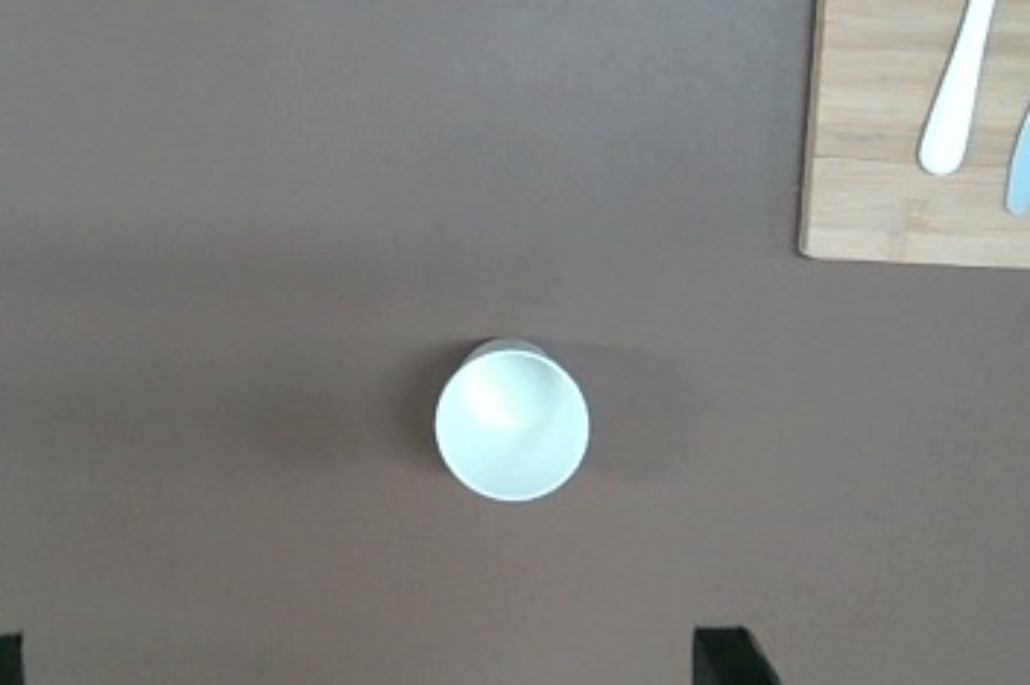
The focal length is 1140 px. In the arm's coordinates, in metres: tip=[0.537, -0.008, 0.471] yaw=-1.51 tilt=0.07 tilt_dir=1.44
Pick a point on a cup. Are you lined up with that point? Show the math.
Cup: at (516, 414)
Spot straight below the gripper: (463, 255)
Gap right in the image ~ 0.029 m
Gap up in the image ~ -0.071 m
Image right, in the arm's axes = (cos(yaw), sin(yaw)) = (cos(-1.51), sin(-1.51)) = (0.061, -0.998)
Image up, in the arm's axes = (-sin(yaw), cos(yaw)) = (0.998, 0.061)
Move = gap right * image right + gap up * image up = 0.029 * (0.061, -0.998) + (-0.071) * (0.998, 0.061) = (-0.069, -0.033) m
New position = tip + move = (0.537, -0.008) + (-0.069, -0.033) = (0.468, -0.041) m
Length of the move = sqrt((-0.069)**2 + (-0.033)**2) = 0.076 m
Lined up (within 0.02 m)? 0.076 >= 0.02, so no
